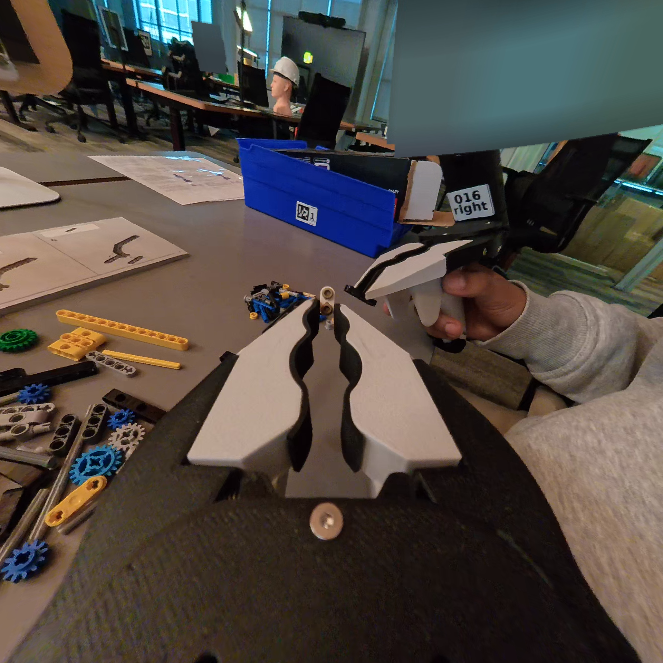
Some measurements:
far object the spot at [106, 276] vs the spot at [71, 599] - the spot at [106, 276]
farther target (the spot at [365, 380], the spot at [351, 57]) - the spot at [351, 57]
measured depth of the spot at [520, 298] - 27.0 centimeters
